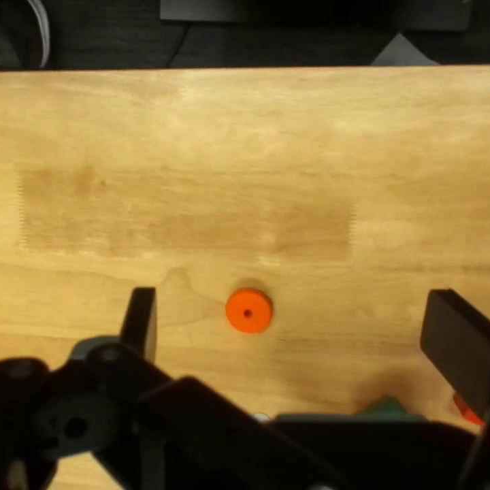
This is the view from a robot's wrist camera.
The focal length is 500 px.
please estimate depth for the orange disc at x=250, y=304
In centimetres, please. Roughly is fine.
40 centimetres
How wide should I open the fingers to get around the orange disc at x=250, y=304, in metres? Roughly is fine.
0.04 metres
